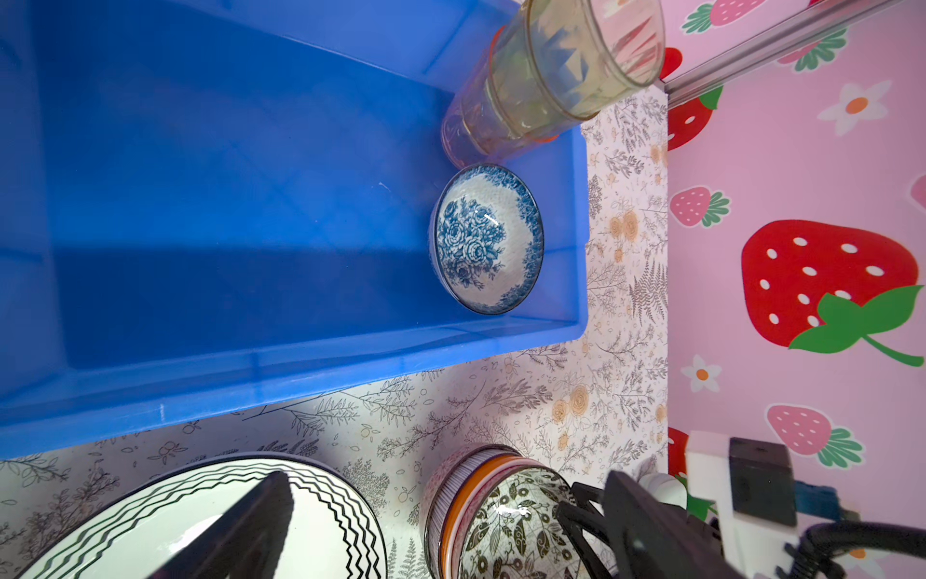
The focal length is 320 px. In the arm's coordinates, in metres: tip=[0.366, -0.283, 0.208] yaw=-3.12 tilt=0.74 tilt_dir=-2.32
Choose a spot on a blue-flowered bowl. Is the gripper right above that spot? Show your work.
Blue-flowered bowl: pixel (486, 226)
Where the gripper would land: (314, 381)
Error right in the picture: about 0.153 m
Error up in the picture: about 0.131 m
Picture right, in the arm's axes = (cos(yaw), sin(yaw)) = (cos(-3.12), sin(-3.12)) = (-1.000, -0.022)
Picture up, in the arm's axes = (-sin(yaw), cos(yaw)) = (0.022, -1.000)
Move = error right * picture right + error up * picture up = 0.153 * (-1.000, -0.022) + 0.131 * (0.022, -1.000) = (-0.150, -0.134) m
New position = tip + move = (0.366, -0.283) + (-0.150, -0.134) = (0.216, -0.417) m
Distance to move = sqrt((-0.150)^2 + (-0.134)^2) = 0.201 m
Lined up (within 0.02 m)? 0.201 >= 0.02, so no
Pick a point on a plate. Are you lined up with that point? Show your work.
Plate: pixel (127, 541)
Where the gripper would land: (314, 381)
Error right in the picture: about -0.103 m
Error up in the picture: about -0.072 m
Picture right, in the arm's axes = (cos(yaw), sin(yaw)) = (cos(-3.12), sin(-3.12)) = (-1.000, -0.022)
Picture up, in the arm's axes = (-sin(yaw), cos(yaw)) = (0.022, -1.000)
Move = error right * picture right + error up * picture up = -0.103 * (-1.000, -0.022) + (-0.072) * (0.022, -1.000) = (0.101, 0.074) m
New position = tip + move = (0.366, -0.283) + (0.101, 0.074) = (0.467, -0.209) m
Distance to move = sqrt(0.101^2 + 0.074^2) = 0.125 m
Lined up (within 0.02 m)? 0.125 >= 0.02, so no
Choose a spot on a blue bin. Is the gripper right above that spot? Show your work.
Blue bin: pixel (226, 172)
Where the gripper would land: (314, 381)
Error right in the picture: about -0.060 m
Error up in the picture: about 0.141 m
Picture right, in the arm's axes = (cos(yaw), sin(yaw)) = (cos(-3.12), sin(-3.12)) = (-1.000, -0.022)
Picture up, in the arm's axes = (-sin(yaw), cos(yaw)) = (0.022, -1.000)
Move = error right * picture right + error up * picture up = -0.060 * (-1.000, -0.022) + 0.141 * (0.022, -1.000) = (0.063, -0.140) m
New position = tip + move = (0.366, -0.283) + (0.063, -0.140) = (0.429, -0.423) m
Distance to move = sqrt(0.063^2 + (-0.140)^2) = 0.154 m
Lined up (within 0.02 m)? 0.154 >= 0.02, so no
